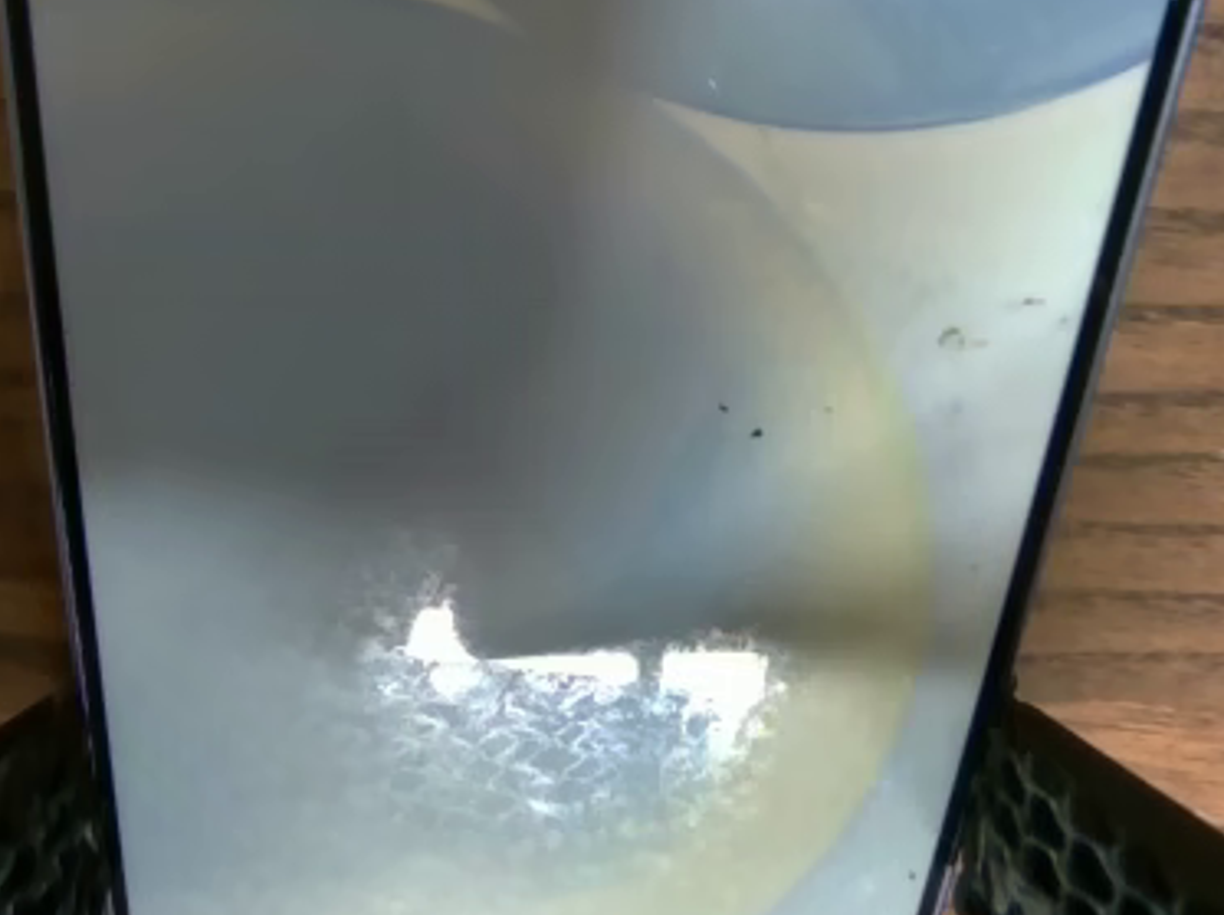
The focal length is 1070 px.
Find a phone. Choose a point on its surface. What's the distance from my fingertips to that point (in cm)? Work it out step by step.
Where the fingertips would meet: pixel (539, 753), depth: about 9.5 cm
Phone: pixel (595, 109), depth: about 6.7 cm
Forward = object depth - fingertip depth = 6.7 - 9.5 = -2.8 cm
Right of the fingertips: about 0.4 cm
Down from the fingertips: about -5.0 cm
Straight-line distance = sqrt(forward^2 + right^2 + down^2) = sqrt((-2.8)^2 + 0.4^2 + (-5.0)^2) = 5.7 cm
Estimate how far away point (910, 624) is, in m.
0.08
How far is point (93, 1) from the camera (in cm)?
6.4
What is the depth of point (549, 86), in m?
0.07
